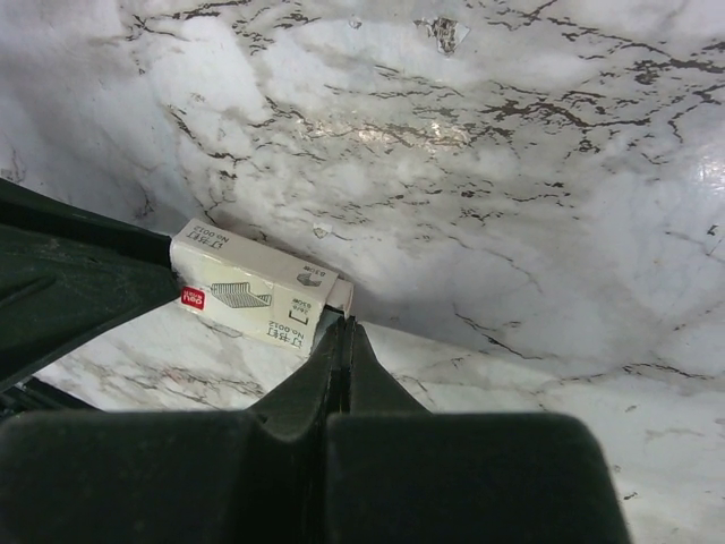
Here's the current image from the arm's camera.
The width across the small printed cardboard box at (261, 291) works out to 3.2 centimetres.
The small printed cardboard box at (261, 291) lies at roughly 14.6 centimetres from the camera.
